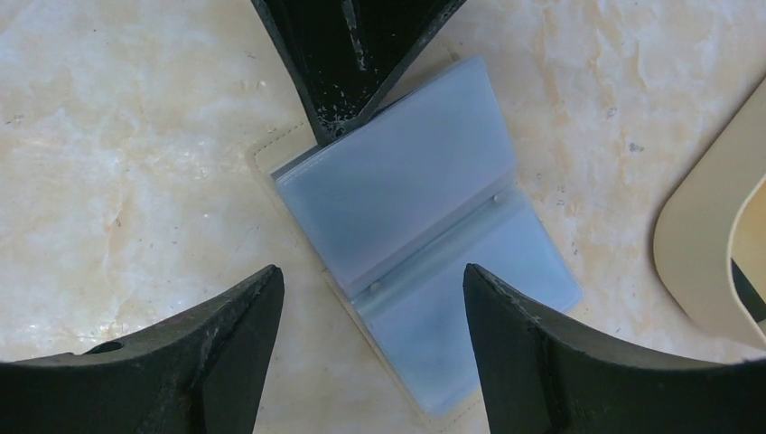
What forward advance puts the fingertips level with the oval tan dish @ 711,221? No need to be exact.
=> 0.04 m
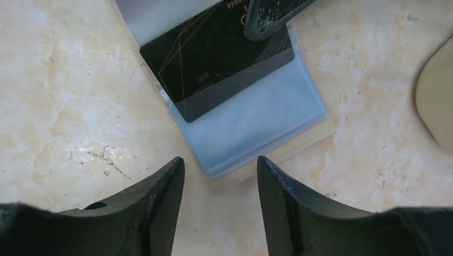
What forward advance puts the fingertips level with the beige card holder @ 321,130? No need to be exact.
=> 0.03 m
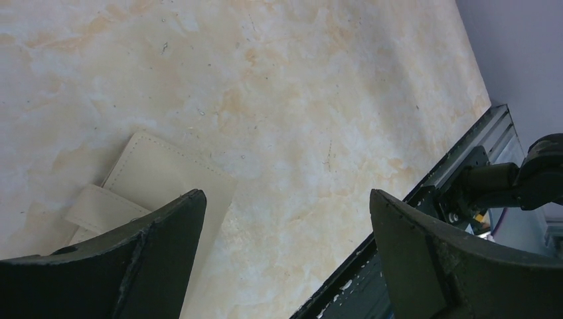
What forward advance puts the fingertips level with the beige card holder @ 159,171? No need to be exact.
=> 0.02 m
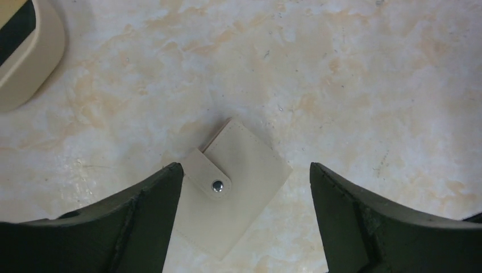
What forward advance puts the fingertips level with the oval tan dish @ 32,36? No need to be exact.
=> 0.06 m
